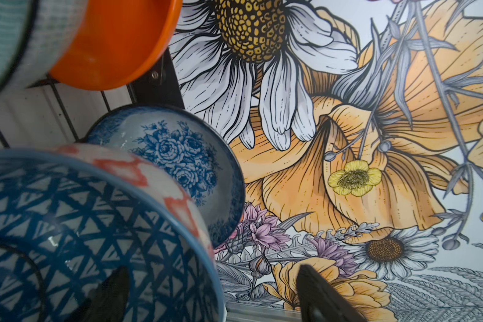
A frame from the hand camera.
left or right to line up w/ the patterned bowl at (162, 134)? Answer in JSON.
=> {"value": "left"}
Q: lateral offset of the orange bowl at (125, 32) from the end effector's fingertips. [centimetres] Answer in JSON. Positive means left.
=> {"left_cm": 4.5}
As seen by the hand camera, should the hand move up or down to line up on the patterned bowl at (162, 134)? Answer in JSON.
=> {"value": "up"}
